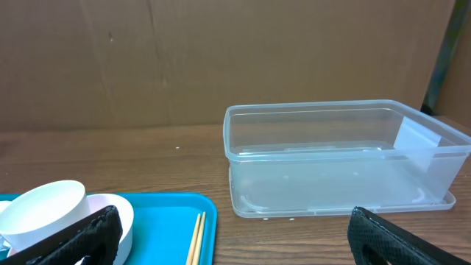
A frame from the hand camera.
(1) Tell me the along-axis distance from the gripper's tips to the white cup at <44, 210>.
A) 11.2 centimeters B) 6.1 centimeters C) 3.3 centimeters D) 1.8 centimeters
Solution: A
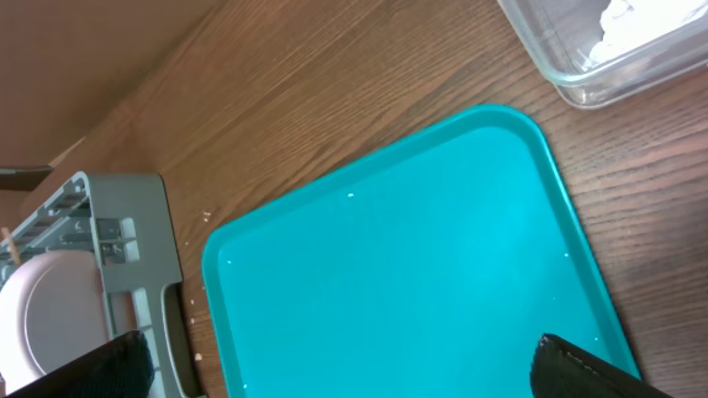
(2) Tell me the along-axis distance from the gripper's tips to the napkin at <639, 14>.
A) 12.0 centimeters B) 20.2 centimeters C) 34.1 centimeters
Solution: B
